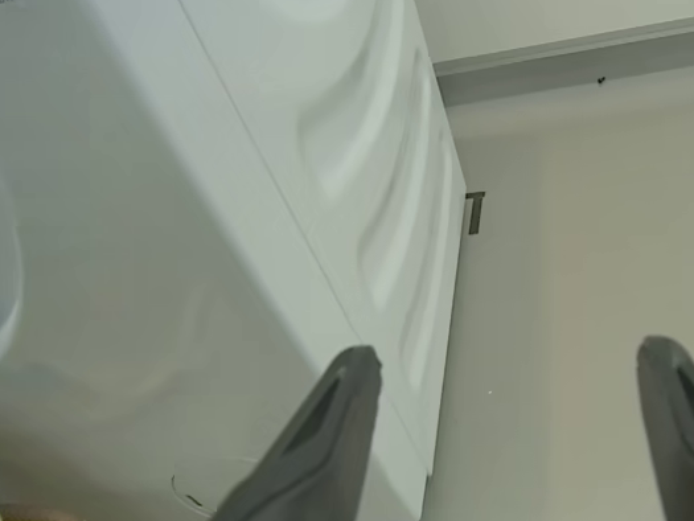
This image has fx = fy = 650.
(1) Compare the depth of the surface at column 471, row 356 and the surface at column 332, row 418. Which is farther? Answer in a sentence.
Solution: The surface at column 471, row 356 is the farther one.
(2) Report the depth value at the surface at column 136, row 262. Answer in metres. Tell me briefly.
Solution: Somewhere near 0.330 metres.
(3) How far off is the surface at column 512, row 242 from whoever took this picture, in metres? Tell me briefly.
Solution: Close to 0.710 metres.
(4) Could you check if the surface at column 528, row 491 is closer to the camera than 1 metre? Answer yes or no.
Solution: yes
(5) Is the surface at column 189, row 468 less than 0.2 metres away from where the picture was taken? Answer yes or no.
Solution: no
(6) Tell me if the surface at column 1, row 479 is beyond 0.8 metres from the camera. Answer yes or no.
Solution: no
